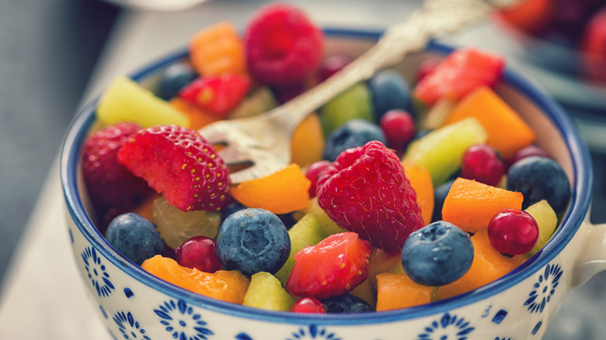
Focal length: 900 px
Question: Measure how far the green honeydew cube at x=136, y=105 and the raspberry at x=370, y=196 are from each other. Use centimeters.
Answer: 7.4 centimeters

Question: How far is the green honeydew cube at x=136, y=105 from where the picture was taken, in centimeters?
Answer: 23.7 centimeters

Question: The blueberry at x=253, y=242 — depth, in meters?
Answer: 0.192 meters

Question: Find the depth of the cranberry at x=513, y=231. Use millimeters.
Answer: 189 millimeters

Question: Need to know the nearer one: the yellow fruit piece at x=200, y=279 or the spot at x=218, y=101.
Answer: the yellow fruit piece at x=200, y=279

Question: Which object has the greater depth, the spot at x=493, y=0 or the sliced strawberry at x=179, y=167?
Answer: the spot at x=493, y=0

